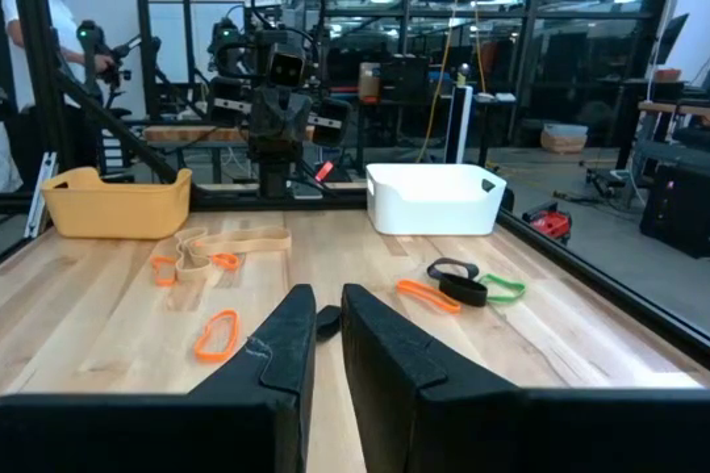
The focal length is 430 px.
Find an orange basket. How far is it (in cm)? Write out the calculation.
Position in the image: (96, 209)
Edge pixels: (46, 201), (188, 204)
Size in the image = sqrt((188 - 46)^2 + (204 - 201)^2) = 142 px
Real size ≈ 19.7 cm
Distance = focal length * real size / size in the image = 430 * 19.7 / 142 = 59.7 cm
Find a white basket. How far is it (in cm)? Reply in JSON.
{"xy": [406, 210], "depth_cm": 62.8}
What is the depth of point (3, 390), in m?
0.334
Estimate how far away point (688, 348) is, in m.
0.375
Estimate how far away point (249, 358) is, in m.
0.067
